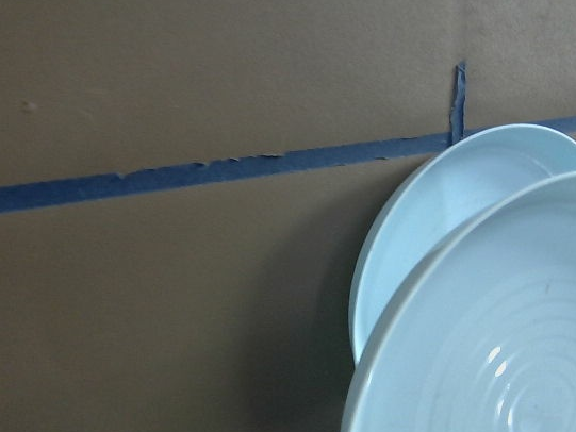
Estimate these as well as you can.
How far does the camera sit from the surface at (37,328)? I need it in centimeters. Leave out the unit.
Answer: 19.5
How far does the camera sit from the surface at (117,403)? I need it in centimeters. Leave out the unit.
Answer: 21.1
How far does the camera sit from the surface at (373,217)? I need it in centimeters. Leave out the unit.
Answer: 24.3
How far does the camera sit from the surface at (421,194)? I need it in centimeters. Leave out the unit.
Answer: 24.2
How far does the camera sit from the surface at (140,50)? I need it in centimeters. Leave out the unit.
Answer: 19.2
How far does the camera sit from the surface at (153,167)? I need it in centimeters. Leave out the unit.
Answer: 20.1
